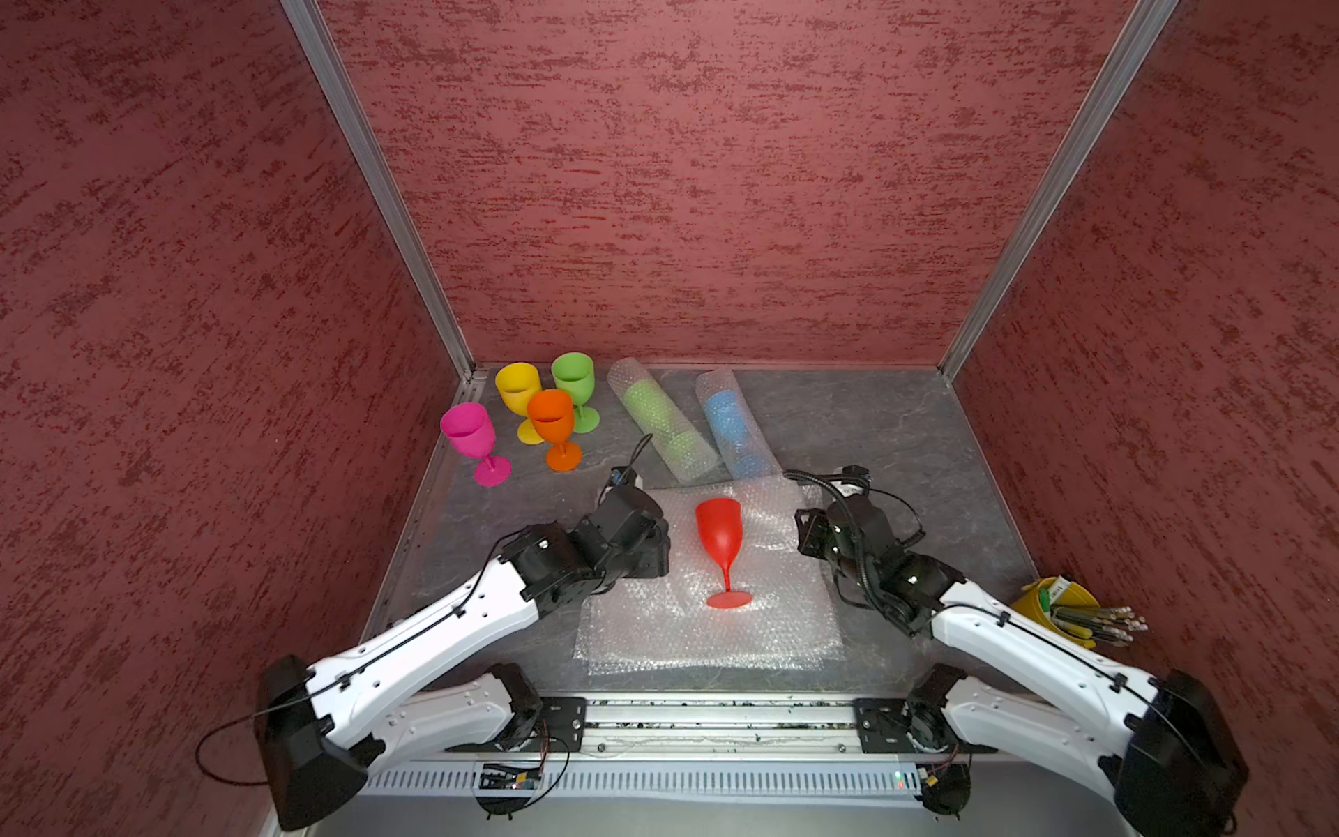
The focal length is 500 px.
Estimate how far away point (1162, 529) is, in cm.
71.3
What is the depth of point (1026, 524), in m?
0.996
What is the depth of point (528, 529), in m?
0.541
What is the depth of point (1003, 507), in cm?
105.6
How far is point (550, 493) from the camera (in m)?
1.008
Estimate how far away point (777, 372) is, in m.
1.230
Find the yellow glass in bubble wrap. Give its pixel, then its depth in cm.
(516, 383), 101.4 cm
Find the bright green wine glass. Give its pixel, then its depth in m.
(573, 371), 1.039 m
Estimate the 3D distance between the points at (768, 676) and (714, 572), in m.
0.181
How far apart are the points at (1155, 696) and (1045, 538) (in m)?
0.575
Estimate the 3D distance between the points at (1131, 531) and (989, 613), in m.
0.432
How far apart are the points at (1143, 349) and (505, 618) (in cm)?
92.9
